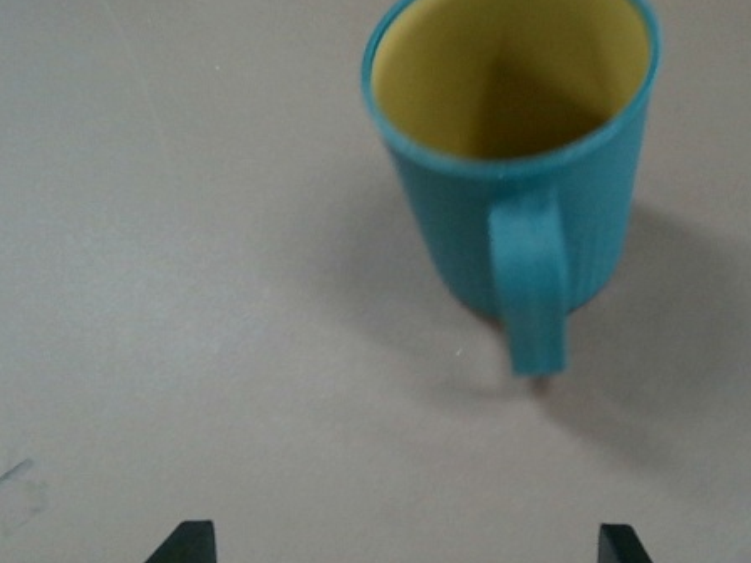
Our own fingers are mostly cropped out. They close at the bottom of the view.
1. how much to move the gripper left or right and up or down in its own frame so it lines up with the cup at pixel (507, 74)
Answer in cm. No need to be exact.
3 cm right, then 14 cm up
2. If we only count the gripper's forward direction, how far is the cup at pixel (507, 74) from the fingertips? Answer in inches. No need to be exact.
3 in
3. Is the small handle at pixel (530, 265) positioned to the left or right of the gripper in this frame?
right
